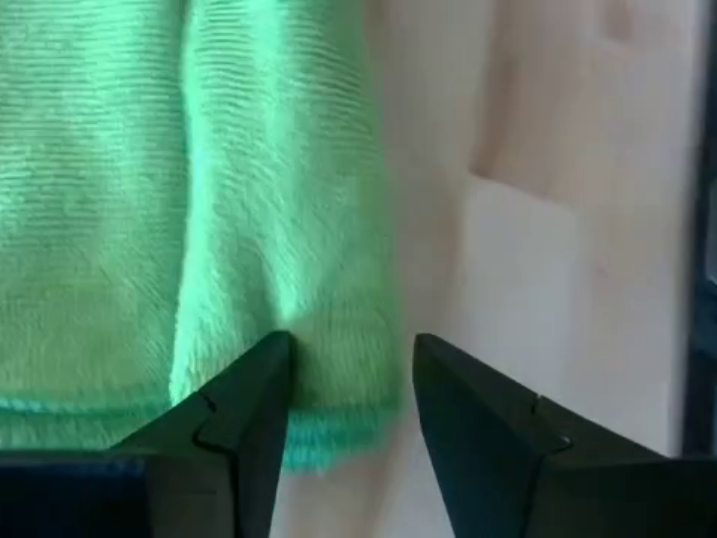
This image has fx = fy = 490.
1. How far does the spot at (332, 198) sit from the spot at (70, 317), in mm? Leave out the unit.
67
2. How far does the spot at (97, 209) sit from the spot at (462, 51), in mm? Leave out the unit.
113
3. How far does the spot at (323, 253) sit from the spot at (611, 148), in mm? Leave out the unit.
114
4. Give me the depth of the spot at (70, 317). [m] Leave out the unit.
0.107
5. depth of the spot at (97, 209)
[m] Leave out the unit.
0.112
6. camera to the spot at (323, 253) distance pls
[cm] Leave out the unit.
10.9
